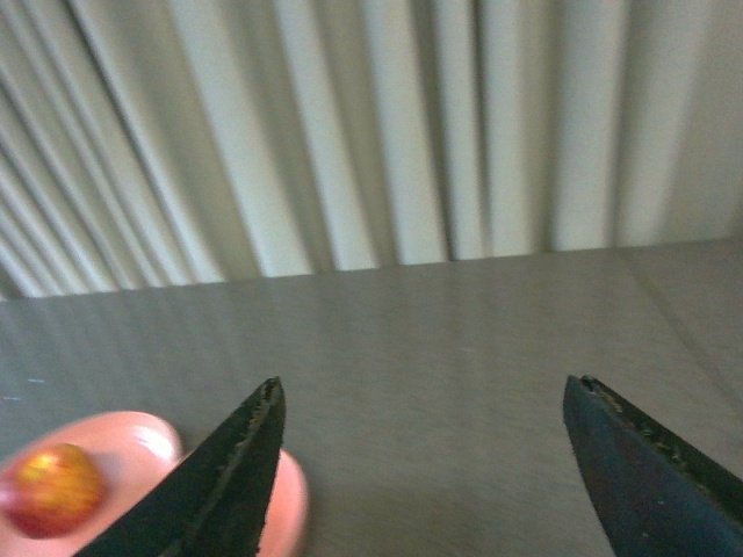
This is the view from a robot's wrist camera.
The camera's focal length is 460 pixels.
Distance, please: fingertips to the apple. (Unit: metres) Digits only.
0.428
